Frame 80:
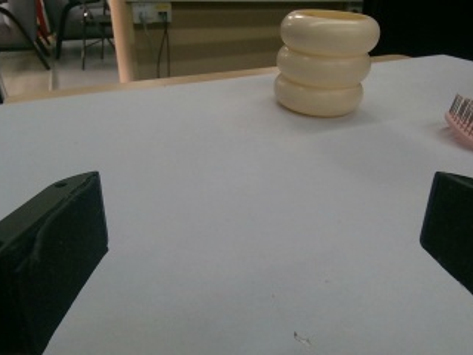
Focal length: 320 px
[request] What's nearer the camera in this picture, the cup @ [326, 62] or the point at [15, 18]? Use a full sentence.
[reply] Of the cup @ [326, 62] and the point at [15, 18], nearest the camera position is the cup @ [326, 62].
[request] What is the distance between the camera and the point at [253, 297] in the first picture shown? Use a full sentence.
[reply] The point at [253, 297] in the first picture shown appears at a camera distance of 16.6 cm.
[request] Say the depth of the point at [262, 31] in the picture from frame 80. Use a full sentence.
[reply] Along the camera's viewing axis, the point at [262, 31] in the picture from frame 80 is 171.2 cm out.
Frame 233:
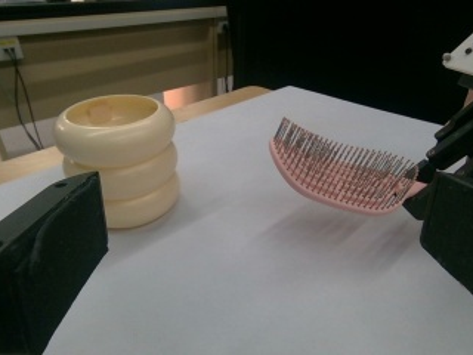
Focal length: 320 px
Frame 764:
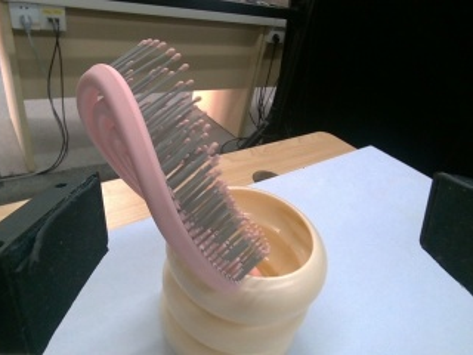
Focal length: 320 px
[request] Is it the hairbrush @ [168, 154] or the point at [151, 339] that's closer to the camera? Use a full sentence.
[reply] Between the point at [151, 339] and the hairbrush @ [168, 154], the nearer to the camera turns out to be the hairbrush @ [168, 154].
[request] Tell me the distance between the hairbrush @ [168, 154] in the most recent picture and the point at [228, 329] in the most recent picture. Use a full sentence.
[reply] The estimated distance from the point at [228, 329] in the most recent picture to the hairbrush @ [168, 154] in the most recent picture is 13.7 cm.
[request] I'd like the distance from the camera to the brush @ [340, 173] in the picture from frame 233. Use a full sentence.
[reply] The depth of the brush @ [340, 173] in the picture from frame 233 is 27.3 cm.
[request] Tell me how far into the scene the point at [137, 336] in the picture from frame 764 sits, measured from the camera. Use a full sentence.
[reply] The point at [137, 336] in the picture from frame 764 appears at a camera distance of 23.1 cm.
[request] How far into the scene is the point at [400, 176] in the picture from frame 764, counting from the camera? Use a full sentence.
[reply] The range from the camera to the point at [400, 176] in the picture from frame 764 is 51.5 cm.
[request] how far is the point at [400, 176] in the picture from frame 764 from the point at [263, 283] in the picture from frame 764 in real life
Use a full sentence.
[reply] The Euclidean distance from the point at [263, 283] in the picture from frame 764 to the point at [400, 176] in the picture from frame 764 measures 42.6 cm.
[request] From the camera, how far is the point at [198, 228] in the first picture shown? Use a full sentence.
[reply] Relative to the camera, the point at [198, 228] in the first picture shown sits at a depth of 20.7 cm.
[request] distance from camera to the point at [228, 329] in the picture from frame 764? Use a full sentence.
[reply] The estimated depth of the point at [228, 329] in the picture from frame 764 from the camera is 18.7 cm.
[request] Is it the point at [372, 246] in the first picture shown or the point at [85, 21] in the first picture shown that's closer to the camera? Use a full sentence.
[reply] In the comparison between the point at [372, 246] in the first picture shown and the point at [85, 21] in the first picture shown, the closer to the camera is the point at [372, 246] in the first picture shown.
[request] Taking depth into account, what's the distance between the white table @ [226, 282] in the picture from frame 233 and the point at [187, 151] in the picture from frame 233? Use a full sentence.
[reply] The Euclidean distance from the white table @ [226, 282] in the picture from frame 233 to the point at [187, 151] in the picture from frame 233 measures 22.3 cm.
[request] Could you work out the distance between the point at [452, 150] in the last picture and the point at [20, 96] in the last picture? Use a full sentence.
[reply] Measured in 3D, the distance from the point at [452, 150] in the last picture to the point at [20, 96] in the last picture is 160.6 cm.
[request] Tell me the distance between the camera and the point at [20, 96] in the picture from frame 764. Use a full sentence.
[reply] Seen from the camera, the point at [20, 96] in the picture from frame 764 lies at a depth of 124.3 cm.
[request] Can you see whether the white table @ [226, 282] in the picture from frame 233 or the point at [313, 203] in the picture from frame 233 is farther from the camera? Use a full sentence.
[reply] In terms of distance to the camera, between the white table @ [226, 282] in the picture from frame 233 and the point at [313, 203] in the picture from frame 233 the larger belongs to the point at [313, 203] in the picture from frame 233.
